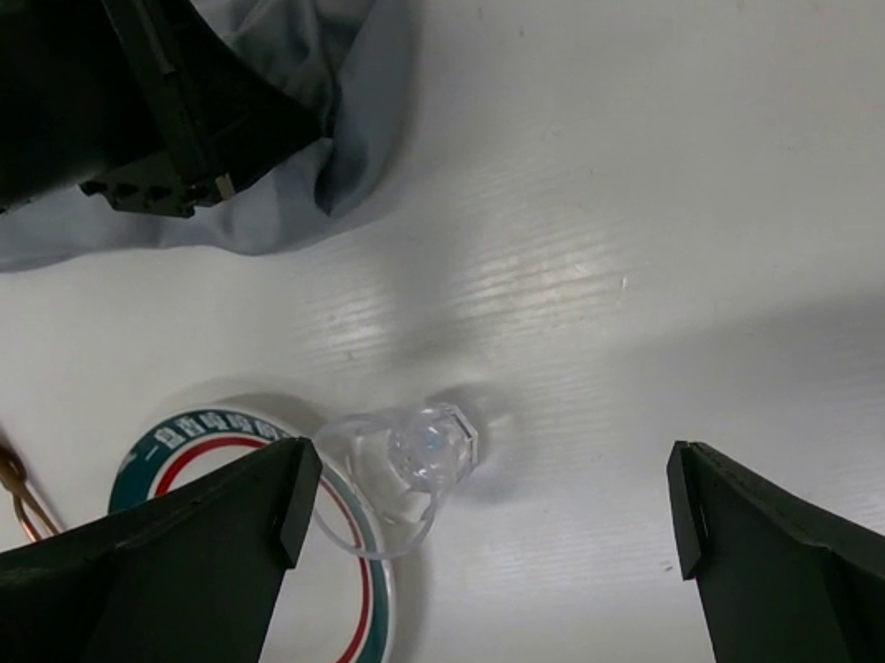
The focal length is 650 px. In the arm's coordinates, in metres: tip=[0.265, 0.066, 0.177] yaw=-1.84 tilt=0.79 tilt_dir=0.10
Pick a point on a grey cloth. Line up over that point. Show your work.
Grey cloth: at (299, 29)
Where the gripper would land: (624, 364)
Error right in the image ~ -0.148 m
Error up in the image ~ 0.153 m
Image right, in the arm's axes = (cos(yaw), sin(yaw)) = (cos(-1.84), sin(-1.84)) = (-0.266, -0.964)
Image up, in the arm's axes = (-sin(yaw), cos(yaw)) = (0.964, -0.266)
Move = error right * image right + error up * image up = -0.148 * (-0.266, -0.964) + 0.153 * (0.964, -0.266) = (0.187, 0.102) m
Goal = tip + move = (0.265, 0.066) + (0.187, 0.102) = (0.452, 0.168) m
Length of the move = sqrt(0.187**2 + 0.102**2) = 0.213 m
Lined up before the move (within 0.02 m)? 0.213 >= 0.02, so no
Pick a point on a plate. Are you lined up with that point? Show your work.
Plate: at (325, 653)
Where the gripper would land: (624, 364)
Error right in the image ~ -0.169 m
Error up in the image ~ -0.180 m
Image right, in the arm's axes = (cos(yaw), sin(yaw)) = (cos(-1.84), sin(-1.84)) = (-0.266, -0.964)
Image up, in the arm's axes = (-sin(yaw), cos(yaw)) = (0.964, -0.266)
Move = error right * image right + error up * image up = -0.169 * (-0.266, -0.964) + (-0.180) * (0.964, -0.266) = (-0.129, 0.211) m
Goal = tip + move = (0.265, 0.066) + (-0.129, 0.211) = (0.136, 0.277) m
Length of the move = sqrt((-0.129)**2 + 0.211**2) = 0.247 m
Lined up (within 0.02 m)? 0.247 >= 0.02, so no
